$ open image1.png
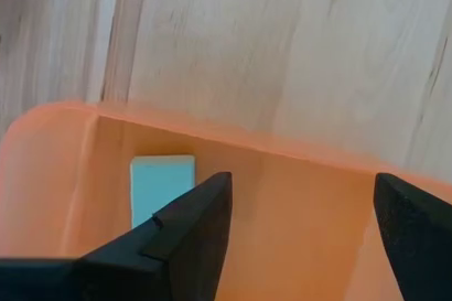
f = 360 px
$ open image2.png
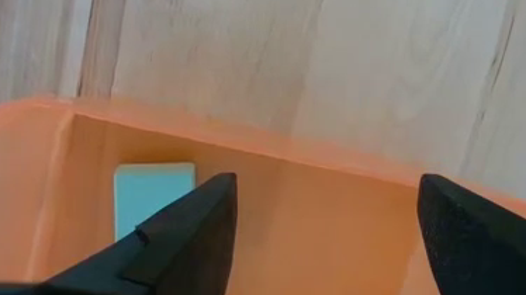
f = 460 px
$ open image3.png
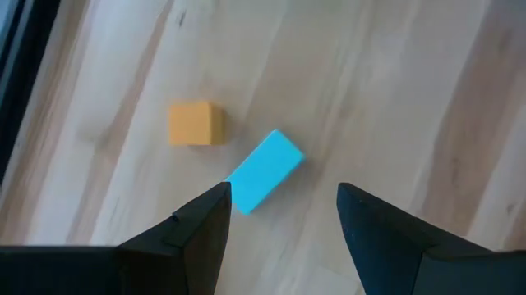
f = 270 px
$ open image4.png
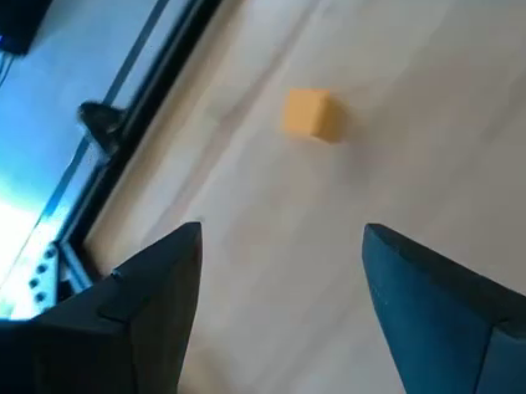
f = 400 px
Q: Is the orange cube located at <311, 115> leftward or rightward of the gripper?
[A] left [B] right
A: B
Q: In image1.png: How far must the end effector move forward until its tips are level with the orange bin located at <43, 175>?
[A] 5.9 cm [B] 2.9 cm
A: A
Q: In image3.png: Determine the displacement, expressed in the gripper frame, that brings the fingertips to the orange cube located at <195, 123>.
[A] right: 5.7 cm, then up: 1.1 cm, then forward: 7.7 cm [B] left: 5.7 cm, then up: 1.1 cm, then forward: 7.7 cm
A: B
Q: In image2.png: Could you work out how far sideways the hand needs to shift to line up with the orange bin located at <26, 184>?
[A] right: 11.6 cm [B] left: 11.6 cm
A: B
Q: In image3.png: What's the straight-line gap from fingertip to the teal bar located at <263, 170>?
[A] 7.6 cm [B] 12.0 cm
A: A
